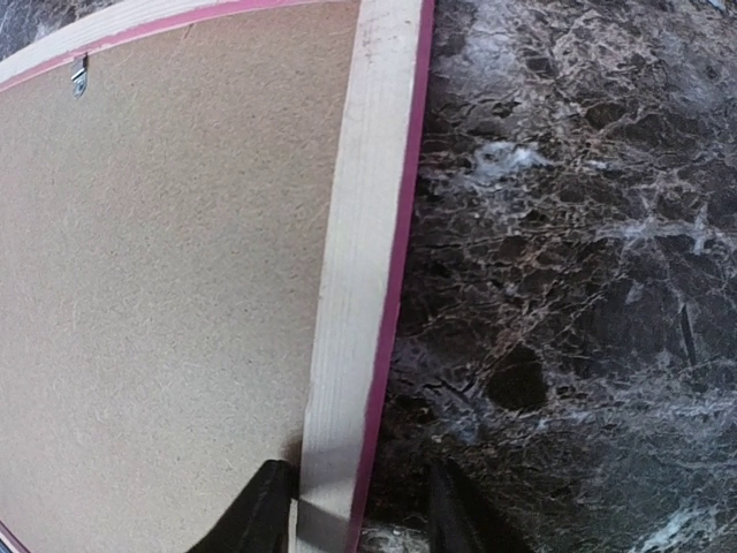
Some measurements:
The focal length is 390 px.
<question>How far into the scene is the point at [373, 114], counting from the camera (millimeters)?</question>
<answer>88 mm</answer>
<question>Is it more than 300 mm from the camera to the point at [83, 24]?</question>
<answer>no</answer>
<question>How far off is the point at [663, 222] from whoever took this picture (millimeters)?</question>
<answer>78 mm</answer>
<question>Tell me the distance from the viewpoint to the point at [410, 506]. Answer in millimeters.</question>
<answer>100 mm</answer>
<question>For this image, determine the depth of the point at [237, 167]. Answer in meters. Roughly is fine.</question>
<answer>0.10 m</answer>
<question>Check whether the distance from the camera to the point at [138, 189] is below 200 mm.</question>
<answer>yes</answer>
